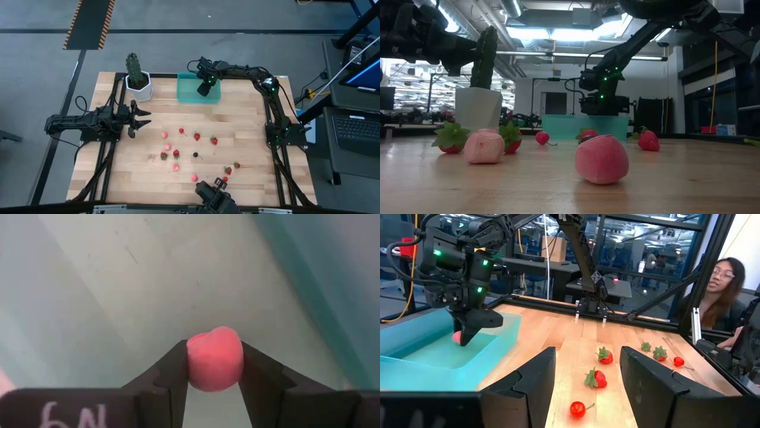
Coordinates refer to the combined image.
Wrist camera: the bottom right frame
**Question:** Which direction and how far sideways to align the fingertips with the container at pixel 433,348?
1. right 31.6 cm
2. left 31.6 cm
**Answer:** 2. left 31.6 cm

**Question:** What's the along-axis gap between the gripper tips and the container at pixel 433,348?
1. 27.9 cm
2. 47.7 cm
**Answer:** 1. 27.9 cm

